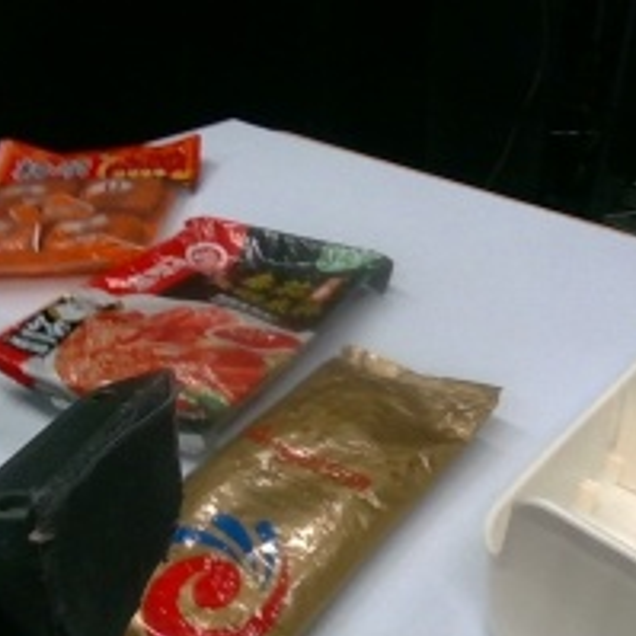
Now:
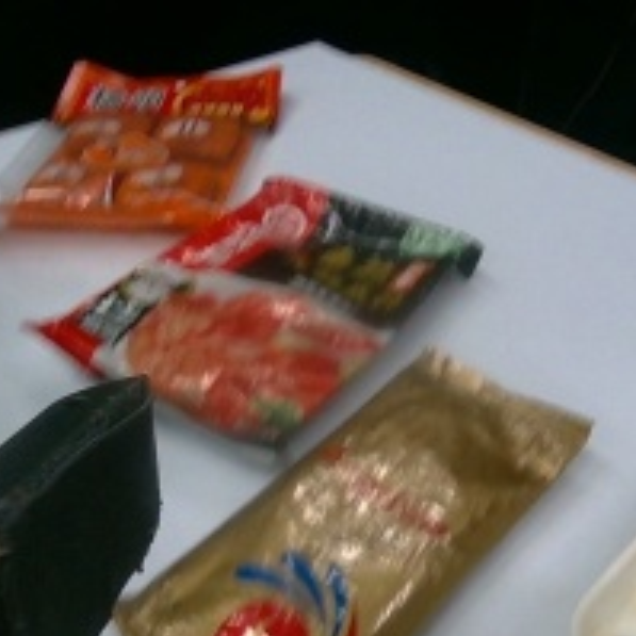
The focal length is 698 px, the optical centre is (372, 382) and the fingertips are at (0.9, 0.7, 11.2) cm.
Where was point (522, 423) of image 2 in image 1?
[436, 397]
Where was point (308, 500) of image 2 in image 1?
[237, 471]
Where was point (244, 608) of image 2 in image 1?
[176, 567]
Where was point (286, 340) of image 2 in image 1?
[210, 342]
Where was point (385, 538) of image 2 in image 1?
[311, 496]
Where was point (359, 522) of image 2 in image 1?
[286, 485]
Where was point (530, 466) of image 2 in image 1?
[445, 430]
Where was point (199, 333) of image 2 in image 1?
[126, 341]
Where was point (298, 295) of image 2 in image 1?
[221, 309]
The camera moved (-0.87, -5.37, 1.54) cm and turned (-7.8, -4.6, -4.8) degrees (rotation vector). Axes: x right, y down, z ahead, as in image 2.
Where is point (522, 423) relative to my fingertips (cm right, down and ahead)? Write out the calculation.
Same point in image 1: (436, 397)
Lens distortion: small
Without the rotation = (436, 397) rotated by (7.8, 4.6, 4.8) degrees = (496, 309)
Disparity in y = 309 − 423 = -114 px
Pixels from centre = 309 − 382 = -73 px
Depth = (focal length × move down − pixels from centre × move ahead) / disparity = (698 × (-5.37) − (-73) × 1.54) / (-114) = (-3748.26 − (-112.42)) / (-114) = -3635.84 / (-114) = 31.9 cm
Right of the camera = (x − centre x) × depth / focal length = (522 − 372) × 31.9 / 698 = 6.9 cm
Down from the camera = (y − centre y) × depth / focal length = (423 − 382) × 31.9 / 698 = 1.9 cm
From the fingertips = (right, down, depth) − fingertips = (6.9, 1.9, 31.9) − (0.9, 0.7, 11.2) = (6.0, 1.2, 20.7) cm
Between the fingers? no
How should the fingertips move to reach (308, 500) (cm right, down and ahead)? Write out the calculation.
Same point in image 1: (237, 471)
Lens distortion: small
Without the rotation = (237, 471) rotated by (7.8, 4.6, 4.8) degrees = (292, 366)
Disparity in y = 366 − 500 = -134 px
Pixels from centre = 366 − 382 = -16 px
Depth = (focal length × move down − pixels from centre × move ahead) / disparity = (698 × (-5.37) − (-16) × 1.54) / (-134) = (-3748.26 − (-24.64)) / (-134) = -3723.62 / (-134) = 27.8 cm
Right of the camera = (x − centre x) × depth / focal length = (308 − 372) × 27.8 / 698 = -2.5 cm
Down from the camera = (y − centre y) × depth / focal length = (500 − 382) × 27.8 / 698 = 4.7 cm
From the fingertips = (right, down, depth) − fingertips = (-2.5, 4.7, 27.8) − (0.9, 0.7, 11.2) = (-3.4, 4.0, 16.6) cm
Between the fingers? no
